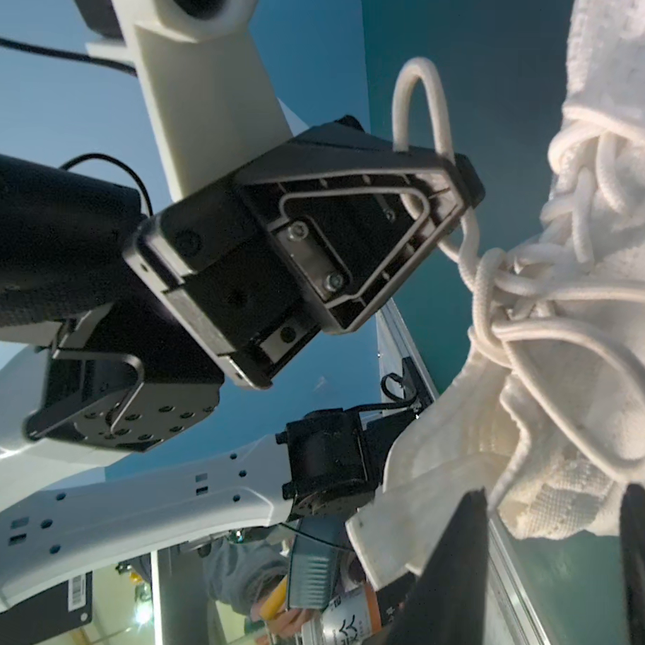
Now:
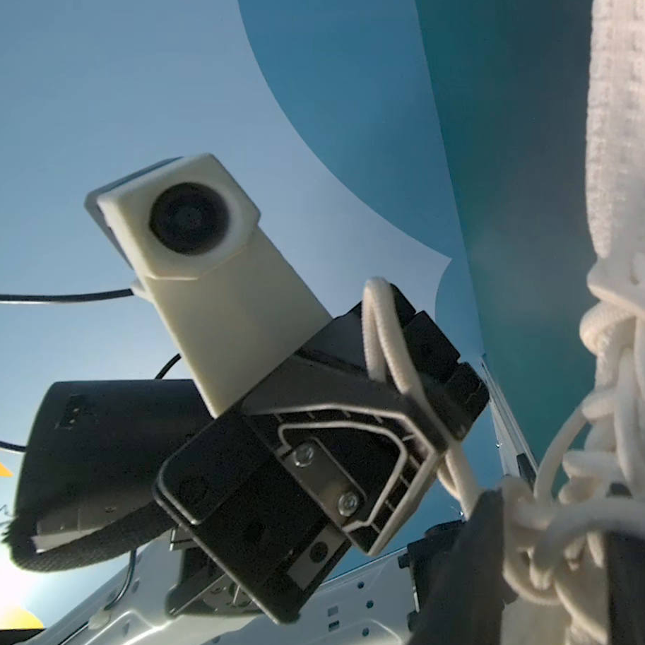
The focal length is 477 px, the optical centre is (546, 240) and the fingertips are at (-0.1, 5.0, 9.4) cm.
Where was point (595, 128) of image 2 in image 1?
out of view
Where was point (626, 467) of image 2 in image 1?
[579, 248]
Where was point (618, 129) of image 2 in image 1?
out of view
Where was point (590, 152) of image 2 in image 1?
[579, 3]
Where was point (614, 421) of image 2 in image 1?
[572, 215]
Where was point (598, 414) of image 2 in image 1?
[555, 215]
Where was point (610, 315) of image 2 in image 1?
[578, 133]
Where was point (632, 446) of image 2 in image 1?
[585, 232]
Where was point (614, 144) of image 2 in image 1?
[600, 0]
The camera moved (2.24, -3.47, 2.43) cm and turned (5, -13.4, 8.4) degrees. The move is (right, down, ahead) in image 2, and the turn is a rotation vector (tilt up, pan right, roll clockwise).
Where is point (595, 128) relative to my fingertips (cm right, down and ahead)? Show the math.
Same point in image 1: out of view, so can't triangulate
Estimated depth ≈ 11.1 cm
Right of the camera ≈ 1.1 cm
Down from the camera ≈ -2.4 cm
From the fingertips = (right, down, depth) - fingertips = (1.1, -2.4, 11.1) - (-0.1, 5.0, 9.4) = (1.2, -7.4, 1.7) cm
Between the fingers? no
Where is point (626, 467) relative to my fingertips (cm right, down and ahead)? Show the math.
Same point in image 1: (579, 248)
Lens distortion: small
With the camera's turn undone = (579, 248) rotated by (-5, 13.4, -8.4) degrees = (699, 278)
Shift in y = 278 - 467 = -189 px
Pixels from centre = 278 - 240 = 38 px
Depth = (focal length * move down - pixels from centre * move ahead) / shift = (477 * (-3.47) - 38 * 2.43) / (-189) = (-1655.19 - 92.34) / (-189) = -1747.53 / (-189) = 9.2 cm
Right of the camera ≈ 1.6 cm
Down from the camera ≈ 4.1 cm
From the fingertips = (right, down, depth) - fingertips = (1.6, 4.1, 9.2) - (-0.1, 5.0, 9.4) = (1.7, -0.9, -0.2) cm
Between the fingers? yes
